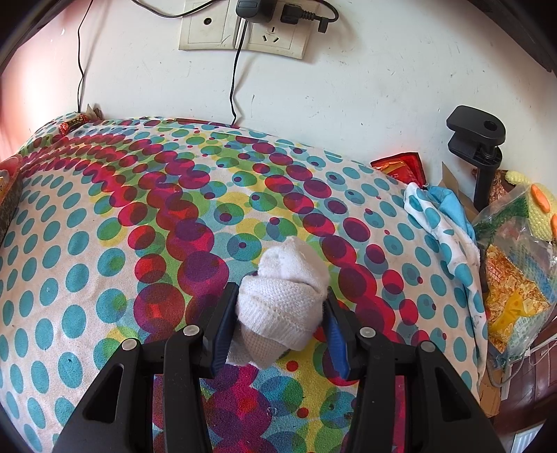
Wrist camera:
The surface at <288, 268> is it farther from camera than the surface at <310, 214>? No.
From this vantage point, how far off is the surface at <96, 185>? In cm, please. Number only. 15.8
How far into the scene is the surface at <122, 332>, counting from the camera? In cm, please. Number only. 9.3
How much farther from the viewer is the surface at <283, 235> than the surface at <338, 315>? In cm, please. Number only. 7.6
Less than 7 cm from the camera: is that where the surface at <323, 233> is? No.
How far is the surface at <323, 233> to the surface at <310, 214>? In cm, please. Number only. 2.2
